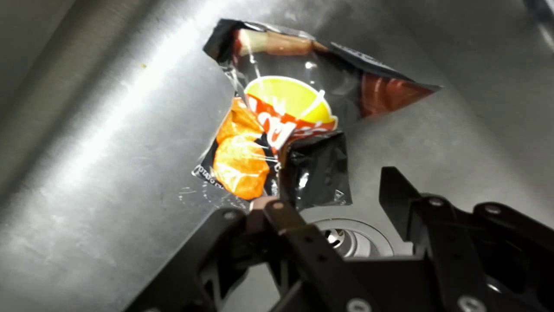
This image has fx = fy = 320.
The yellow-and-red logo is approximately four centimetres in width.
